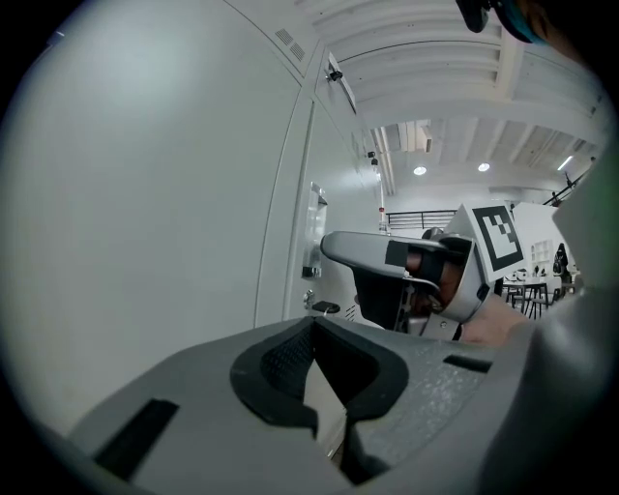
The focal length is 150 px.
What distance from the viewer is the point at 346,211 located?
0.26 metres

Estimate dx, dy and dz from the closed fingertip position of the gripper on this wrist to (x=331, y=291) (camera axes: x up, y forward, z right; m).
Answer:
(-0.012, 0.094, 0.022)

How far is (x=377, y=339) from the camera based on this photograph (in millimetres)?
68

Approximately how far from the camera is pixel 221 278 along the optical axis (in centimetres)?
7.9

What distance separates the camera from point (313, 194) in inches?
6.51

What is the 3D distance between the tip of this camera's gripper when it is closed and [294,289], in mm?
37

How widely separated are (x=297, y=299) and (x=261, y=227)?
0.256ft

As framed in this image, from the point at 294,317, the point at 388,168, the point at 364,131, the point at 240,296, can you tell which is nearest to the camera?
the point at 240,296

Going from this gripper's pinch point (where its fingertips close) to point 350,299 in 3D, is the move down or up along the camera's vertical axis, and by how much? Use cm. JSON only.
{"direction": "down", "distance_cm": 5.5}

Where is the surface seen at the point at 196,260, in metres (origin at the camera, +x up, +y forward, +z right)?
(-0.008, 0.067, -0.061)

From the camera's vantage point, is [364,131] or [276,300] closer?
[276,300]

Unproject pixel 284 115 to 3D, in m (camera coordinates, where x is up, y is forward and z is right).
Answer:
(0.135, 0.119, -0.026)

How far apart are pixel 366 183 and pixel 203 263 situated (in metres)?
0.48

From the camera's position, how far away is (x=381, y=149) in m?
4.01

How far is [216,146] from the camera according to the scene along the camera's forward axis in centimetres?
7.0

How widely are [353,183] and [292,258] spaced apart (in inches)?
10.18

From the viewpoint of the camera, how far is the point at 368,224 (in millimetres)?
432

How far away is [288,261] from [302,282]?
29 millimetres

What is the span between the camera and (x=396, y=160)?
455.3 cm

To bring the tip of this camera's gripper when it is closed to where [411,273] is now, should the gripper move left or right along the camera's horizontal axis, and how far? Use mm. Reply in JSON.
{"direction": "right", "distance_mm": 72}

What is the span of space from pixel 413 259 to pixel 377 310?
0.08 meters

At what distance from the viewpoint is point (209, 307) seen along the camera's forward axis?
7.1 cm

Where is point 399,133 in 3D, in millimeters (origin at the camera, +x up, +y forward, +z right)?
(3567, 3510, 2817)

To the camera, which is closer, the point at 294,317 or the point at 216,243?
the point at 216,243

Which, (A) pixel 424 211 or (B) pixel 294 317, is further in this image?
(A) pixel 424 211

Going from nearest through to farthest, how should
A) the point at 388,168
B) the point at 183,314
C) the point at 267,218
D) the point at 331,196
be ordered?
the point at 183,314
the point at 267,218
the point at 331,196
the point at 388,168

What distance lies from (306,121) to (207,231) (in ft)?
0.58
